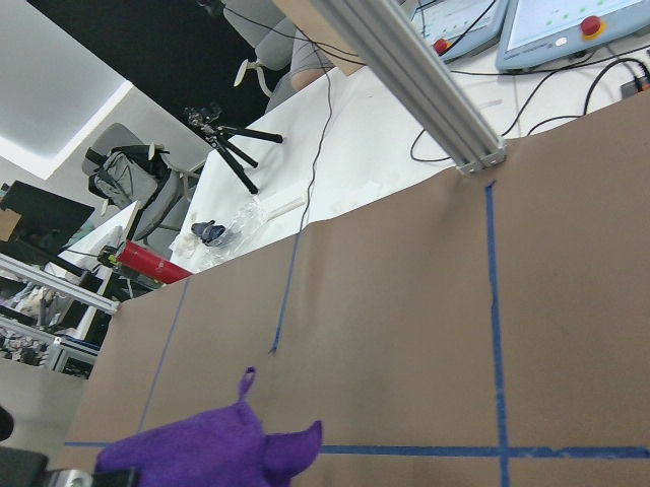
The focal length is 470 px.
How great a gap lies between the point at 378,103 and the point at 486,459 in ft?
2.879

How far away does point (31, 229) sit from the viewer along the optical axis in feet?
6.677

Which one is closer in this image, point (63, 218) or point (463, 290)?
point (463, 290)

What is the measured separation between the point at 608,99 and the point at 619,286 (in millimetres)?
369

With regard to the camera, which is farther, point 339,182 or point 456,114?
point 339,182

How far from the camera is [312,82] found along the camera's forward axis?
4.858 feet

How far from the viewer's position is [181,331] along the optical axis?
1089 millimetres

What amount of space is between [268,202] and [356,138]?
313 millimetres

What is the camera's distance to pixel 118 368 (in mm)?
1233

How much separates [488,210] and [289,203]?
66.5cm

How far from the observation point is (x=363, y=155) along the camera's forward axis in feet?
3.604

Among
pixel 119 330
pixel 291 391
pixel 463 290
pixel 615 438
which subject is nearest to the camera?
pixel 615 438

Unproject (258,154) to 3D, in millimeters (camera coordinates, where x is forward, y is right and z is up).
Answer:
(1508, -218, 281)

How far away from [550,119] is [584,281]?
0.330 metres

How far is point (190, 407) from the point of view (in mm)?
915

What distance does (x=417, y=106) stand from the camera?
0.591 meters

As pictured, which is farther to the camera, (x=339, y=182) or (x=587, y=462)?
(x=339, y=182)

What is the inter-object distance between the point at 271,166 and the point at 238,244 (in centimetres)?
26.1

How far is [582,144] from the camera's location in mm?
583

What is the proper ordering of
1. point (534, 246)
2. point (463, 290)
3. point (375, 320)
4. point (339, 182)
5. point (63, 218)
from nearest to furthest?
point (534, 246)
point (463, 290)
point (375, 320)
point (339, 182)
point (63, 218)

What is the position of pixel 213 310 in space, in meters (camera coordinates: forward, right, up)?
(1.027, -0.246, -0.151)

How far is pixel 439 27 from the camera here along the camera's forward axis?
1.070 metres

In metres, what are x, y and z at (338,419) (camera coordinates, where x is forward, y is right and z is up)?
(0.649, 0.017, -0.246)
